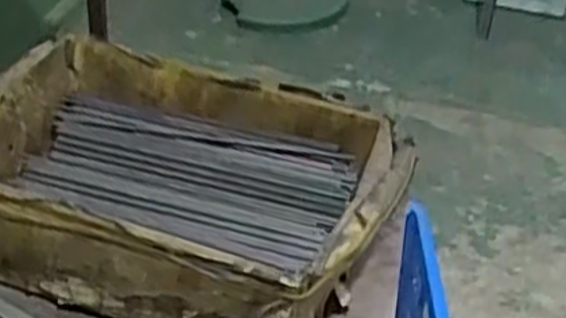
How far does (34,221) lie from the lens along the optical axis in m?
0.50

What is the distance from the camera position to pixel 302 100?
59.8cm

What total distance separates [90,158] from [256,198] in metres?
0.12

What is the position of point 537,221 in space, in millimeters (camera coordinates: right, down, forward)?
(490, 121, 1718)

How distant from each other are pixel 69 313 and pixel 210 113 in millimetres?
172

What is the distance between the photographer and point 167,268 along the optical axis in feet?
1.58

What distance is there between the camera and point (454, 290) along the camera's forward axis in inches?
60.77

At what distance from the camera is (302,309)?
1.534 ft

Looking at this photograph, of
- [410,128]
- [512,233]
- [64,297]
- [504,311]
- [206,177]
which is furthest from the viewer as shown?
[410,128]

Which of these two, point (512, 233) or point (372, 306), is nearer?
point (372, 306)

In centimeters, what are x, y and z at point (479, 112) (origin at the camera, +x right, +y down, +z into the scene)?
(43.7, -10.4, 200.1)

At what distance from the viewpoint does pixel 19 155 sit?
619mm

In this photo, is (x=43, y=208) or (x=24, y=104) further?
(x=24, y=104)

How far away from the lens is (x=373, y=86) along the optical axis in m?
2.24

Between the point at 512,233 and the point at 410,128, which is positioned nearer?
the point at 512,233

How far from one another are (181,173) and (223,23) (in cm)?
203.3

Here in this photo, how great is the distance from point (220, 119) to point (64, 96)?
115 millimetres

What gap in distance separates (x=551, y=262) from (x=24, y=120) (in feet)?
4.11

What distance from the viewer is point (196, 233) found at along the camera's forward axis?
21.88 inches

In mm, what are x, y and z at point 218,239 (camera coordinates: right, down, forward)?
(-38, 48, 552)

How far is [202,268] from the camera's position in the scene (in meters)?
0.47

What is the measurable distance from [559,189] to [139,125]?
1.38 metres

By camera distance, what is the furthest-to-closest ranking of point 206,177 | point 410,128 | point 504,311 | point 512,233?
point 410,128 > point 512,233 > point 504,311 > point 206,177
